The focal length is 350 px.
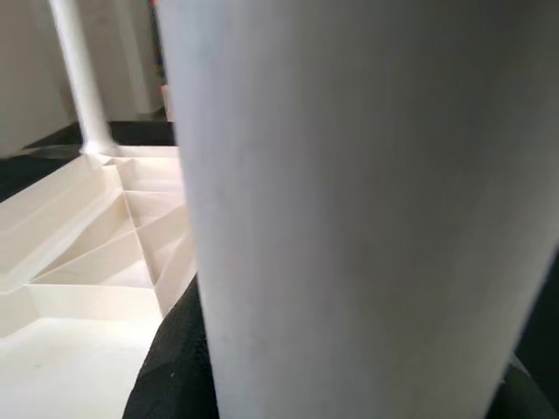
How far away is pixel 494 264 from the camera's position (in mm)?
58

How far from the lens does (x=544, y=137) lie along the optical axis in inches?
2.00

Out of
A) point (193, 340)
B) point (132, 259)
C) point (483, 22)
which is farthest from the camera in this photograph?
point (132, 259)

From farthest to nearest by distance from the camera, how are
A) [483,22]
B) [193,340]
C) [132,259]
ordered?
[132,259] > [193,340] > [483,22]

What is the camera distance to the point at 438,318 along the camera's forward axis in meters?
0.060

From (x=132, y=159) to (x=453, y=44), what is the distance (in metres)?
0.511

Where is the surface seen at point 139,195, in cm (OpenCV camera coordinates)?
(-17.1, -1.2, 42.7)

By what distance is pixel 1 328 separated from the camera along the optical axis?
0.270 m

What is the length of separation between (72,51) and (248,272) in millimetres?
553

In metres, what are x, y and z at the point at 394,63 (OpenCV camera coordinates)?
(0.015, -0.018, 0.045)

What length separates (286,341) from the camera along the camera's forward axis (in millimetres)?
64

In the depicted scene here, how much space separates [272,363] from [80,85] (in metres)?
0.558

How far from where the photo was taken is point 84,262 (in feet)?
1.034

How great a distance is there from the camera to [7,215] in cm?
36.5

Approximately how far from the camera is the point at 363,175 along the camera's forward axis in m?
0.051

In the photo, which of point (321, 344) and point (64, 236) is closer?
point (321, 344)

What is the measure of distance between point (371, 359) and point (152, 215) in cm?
37.8

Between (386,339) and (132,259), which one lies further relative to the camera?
(132,259)

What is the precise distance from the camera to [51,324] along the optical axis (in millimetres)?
273

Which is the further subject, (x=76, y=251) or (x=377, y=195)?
(x=76, y=251)

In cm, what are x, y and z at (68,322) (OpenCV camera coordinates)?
(-16.5, 9.1, 27.3)

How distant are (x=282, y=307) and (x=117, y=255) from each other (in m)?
0.309
